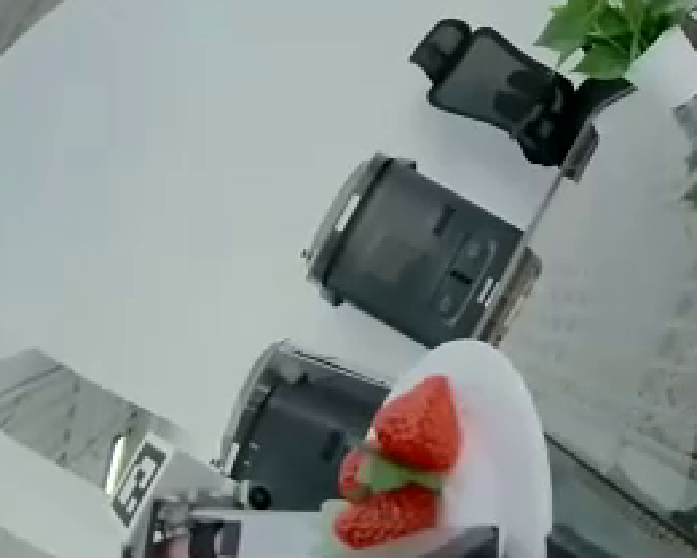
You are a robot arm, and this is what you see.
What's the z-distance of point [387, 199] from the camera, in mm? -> Roughly 1494 mm.
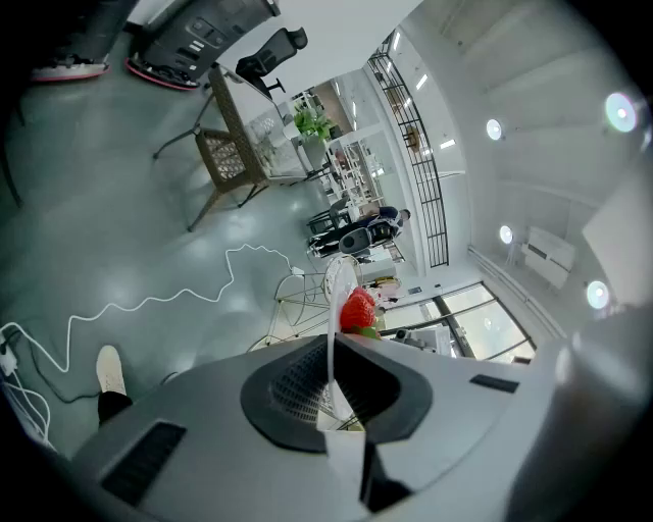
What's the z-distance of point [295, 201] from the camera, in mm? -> Roughly 2419 mm.
